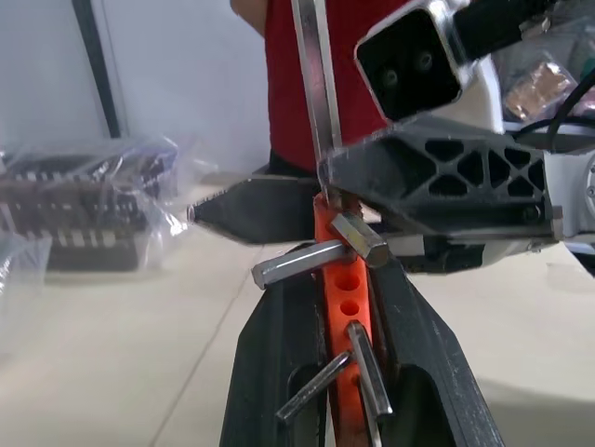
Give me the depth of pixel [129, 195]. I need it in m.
0.397 meters
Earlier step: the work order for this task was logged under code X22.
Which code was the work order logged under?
X22
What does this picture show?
Black robot gripper fingers hold an orange holder with metal hex keys in it over a pale table, while another black gripper reaches in from the right and a person in red stands behind.
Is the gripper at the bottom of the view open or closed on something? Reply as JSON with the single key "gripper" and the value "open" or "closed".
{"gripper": "closed"}
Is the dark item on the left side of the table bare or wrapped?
Wrapped in clear plastic
